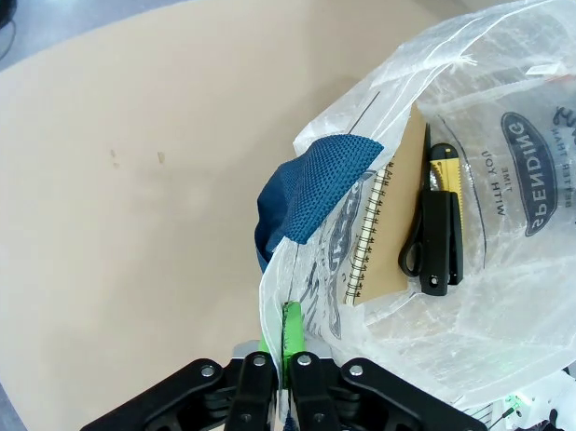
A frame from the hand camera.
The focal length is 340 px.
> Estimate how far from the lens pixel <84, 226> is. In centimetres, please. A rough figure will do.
That's 36 centimetres.
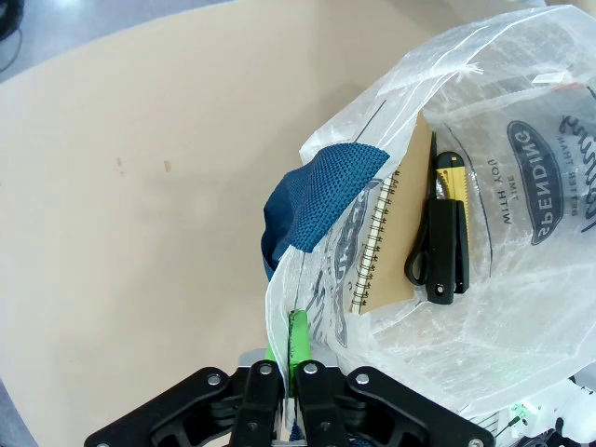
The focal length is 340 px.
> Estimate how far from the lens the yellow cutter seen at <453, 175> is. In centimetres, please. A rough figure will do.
That's 25 centimetres.
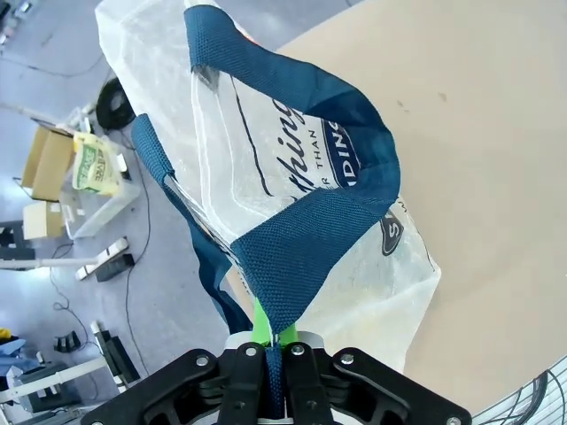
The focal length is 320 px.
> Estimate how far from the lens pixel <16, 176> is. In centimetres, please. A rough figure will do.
That's 207 centimetres.
